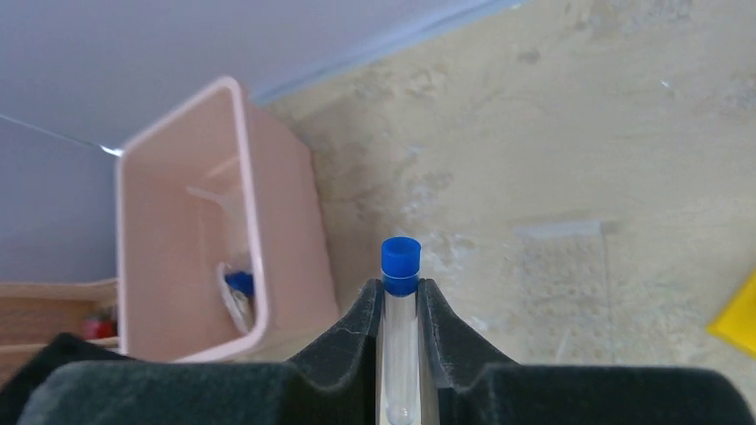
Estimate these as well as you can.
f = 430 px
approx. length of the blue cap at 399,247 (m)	0.02
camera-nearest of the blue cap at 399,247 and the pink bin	blue cap
